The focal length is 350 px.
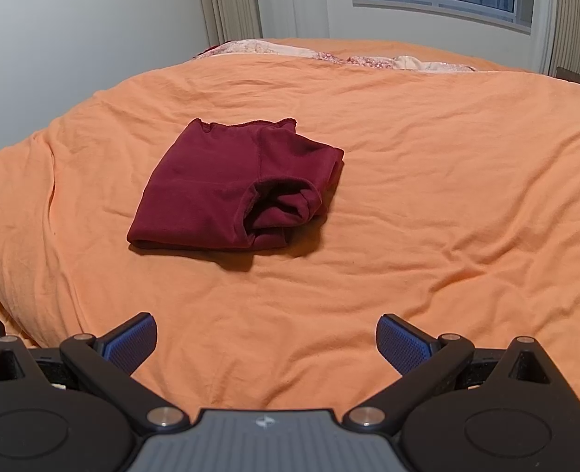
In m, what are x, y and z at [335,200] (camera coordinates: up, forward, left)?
(0.049, 0.484, -0.065)

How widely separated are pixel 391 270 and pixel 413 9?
2.648 meters

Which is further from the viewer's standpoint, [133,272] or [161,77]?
[161,77]

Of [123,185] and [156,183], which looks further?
[123,185]

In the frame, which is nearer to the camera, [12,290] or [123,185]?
[12,290]

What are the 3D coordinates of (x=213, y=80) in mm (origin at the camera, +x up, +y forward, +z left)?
(383, 778, 185)

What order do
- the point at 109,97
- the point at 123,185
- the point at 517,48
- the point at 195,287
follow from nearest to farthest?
the point at 195,287
the point at 123,185
the point at 109,97
the point at 517,48

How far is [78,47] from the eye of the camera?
156.1 centimetres

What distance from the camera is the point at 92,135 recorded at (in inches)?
26.94

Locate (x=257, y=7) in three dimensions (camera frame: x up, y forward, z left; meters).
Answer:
(1.954, 2.493, 0.244)

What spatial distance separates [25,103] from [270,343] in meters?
1.919

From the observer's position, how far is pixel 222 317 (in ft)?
1.200

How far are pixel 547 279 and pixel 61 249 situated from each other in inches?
26.24

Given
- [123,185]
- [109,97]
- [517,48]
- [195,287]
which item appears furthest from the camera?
[517,48]

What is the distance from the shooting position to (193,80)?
0.795 metres

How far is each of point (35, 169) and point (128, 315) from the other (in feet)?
1.701

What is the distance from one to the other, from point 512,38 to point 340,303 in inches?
109.14

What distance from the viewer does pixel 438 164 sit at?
0.519 meters

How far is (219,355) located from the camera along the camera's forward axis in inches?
12.75

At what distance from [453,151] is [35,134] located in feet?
3.365

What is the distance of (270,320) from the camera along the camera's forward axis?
0.356 metres

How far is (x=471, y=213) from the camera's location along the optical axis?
1.419 ft

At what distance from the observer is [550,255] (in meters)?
0.365
